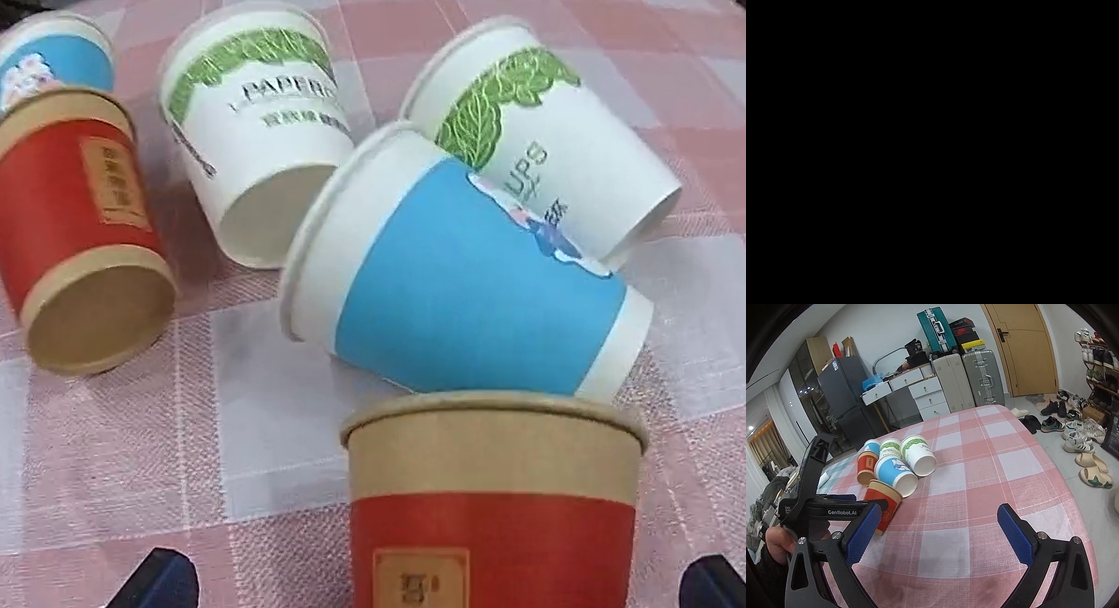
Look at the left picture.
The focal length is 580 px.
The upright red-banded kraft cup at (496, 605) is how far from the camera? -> The upright red-banded kraft cup at (496, 605) sits about 0.088 m away.
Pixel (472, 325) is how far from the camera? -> Pixel (472, 325) sits about 0.135 m away.
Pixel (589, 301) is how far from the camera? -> Pixel (589, 301) sits about 0.132 m away.
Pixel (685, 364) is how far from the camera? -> Pixel (685, 364) sits about 0.184 m away.
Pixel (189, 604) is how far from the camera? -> Pixel (189, 604) sits about 0.103 m away.
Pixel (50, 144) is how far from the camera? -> Pixel (50, 144) sits about 0.169 m away.
